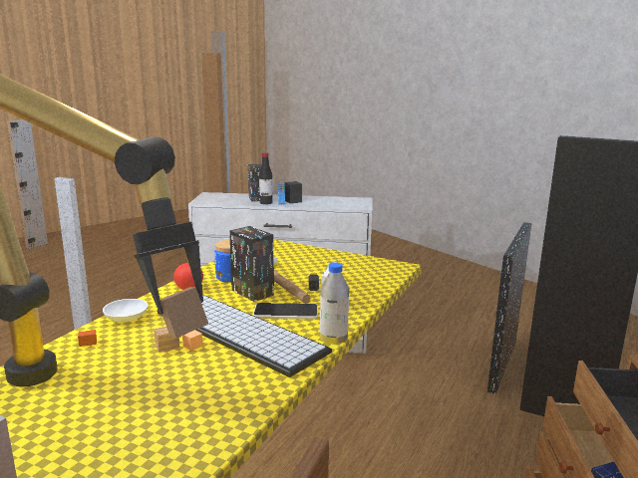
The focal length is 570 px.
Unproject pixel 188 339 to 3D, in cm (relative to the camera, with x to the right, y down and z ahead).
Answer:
(-27.5, 21.1, 121.1)

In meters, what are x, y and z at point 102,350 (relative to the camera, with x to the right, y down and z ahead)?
(-0.459, 0.235, 1.214)

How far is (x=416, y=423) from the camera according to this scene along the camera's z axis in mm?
2253

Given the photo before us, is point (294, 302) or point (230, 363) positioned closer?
point (230, 363)

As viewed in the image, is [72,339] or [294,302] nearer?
[72,339]

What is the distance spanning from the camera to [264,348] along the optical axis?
1.197 m

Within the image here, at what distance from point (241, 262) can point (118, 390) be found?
0.484m

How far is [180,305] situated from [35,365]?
1.170 ft

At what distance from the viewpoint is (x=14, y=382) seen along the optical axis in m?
1.073

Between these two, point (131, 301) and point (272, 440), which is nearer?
point (131, 301)

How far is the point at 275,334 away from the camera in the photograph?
49.46 inches

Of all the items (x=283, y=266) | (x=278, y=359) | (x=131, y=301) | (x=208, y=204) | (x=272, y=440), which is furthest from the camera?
(x=208, y=204)

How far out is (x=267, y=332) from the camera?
4.150ft

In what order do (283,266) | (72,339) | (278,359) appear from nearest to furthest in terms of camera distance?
(278,359) → (72,339) → (283,266)

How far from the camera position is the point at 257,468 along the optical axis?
1999 mm

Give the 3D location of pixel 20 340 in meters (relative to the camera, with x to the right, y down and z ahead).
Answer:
(-0.554, 0.188, 1.065)

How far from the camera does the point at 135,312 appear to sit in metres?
1.382

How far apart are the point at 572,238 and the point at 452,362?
90.7 centimetres

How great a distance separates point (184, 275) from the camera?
1.483 meters

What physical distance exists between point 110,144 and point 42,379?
483 mm

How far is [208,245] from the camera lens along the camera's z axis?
8.731 ft

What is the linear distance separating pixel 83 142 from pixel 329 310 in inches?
23.21

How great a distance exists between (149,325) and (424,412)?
4.539 feet
